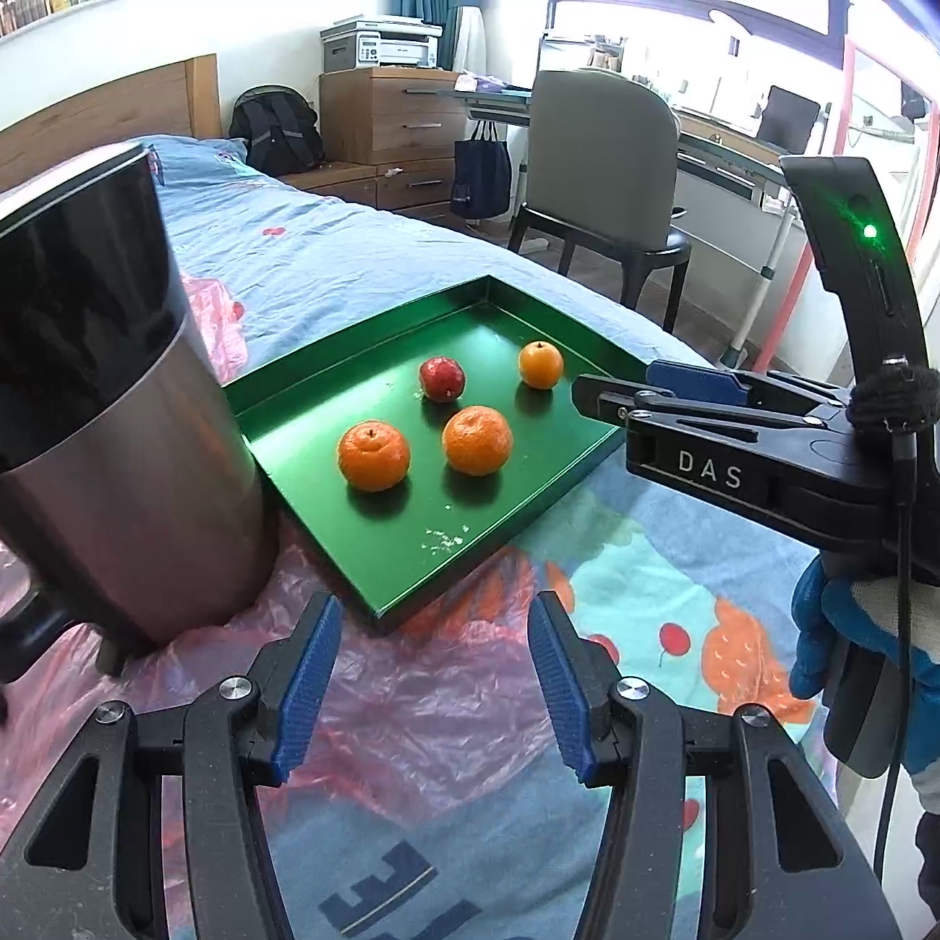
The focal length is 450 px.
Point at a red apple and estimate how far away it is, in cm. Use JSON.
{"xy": [441, 378], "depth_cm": 31.8}
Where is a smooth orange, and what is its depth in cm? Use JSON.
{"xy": [541, 364], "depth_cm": 33.1}
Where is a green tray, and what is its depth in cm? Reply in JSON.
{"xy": [501, 528], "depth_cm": 24.3}
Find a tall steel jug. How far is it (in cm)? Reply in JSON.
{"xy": [67, 434], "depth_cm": 11.1}
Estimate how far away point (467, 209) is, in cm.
145.7
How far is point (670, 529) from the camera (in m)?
0.27
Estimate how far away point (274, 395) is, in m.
0.34
